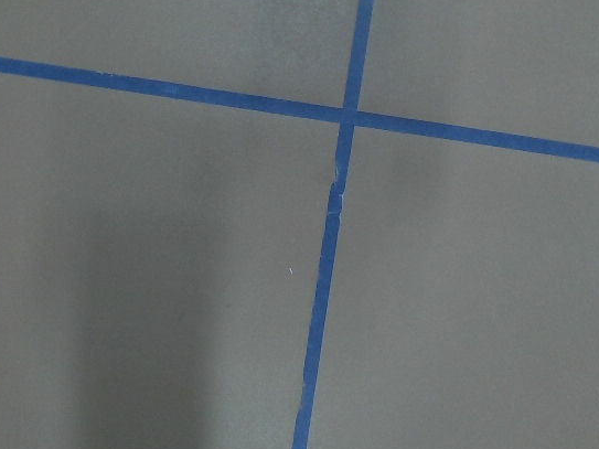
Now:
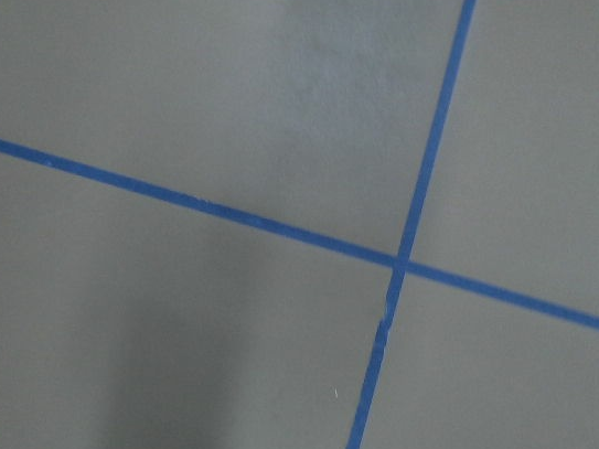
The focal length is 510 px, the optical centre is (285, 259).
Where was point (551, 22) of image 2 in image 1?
out of view
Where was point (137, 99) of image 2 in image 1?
out of view
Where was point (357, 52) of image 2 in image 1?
out of view
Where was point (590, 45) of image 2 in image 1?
out of view
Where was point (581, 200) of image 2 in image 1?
out of view
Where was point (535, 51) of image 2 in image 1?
out of view
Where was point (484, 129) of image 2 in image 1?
out of view
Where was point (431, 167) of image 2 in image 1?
out of view
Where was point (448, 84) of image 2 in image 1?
out of view
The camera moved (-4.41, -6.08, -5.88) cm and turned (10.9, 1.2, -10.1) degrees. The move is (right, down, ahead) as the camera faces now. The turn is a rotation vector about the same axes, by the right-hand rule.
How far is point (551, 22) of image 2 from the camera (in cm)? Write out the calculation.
Same point in image 1: out of view, so can't triangulate
Depth ≈ 45.2 cm
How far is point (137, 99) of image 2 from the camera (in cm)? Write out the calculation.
Same point in image 1: out of view, so can't triangulate
Depth ≈ 43.1 cm
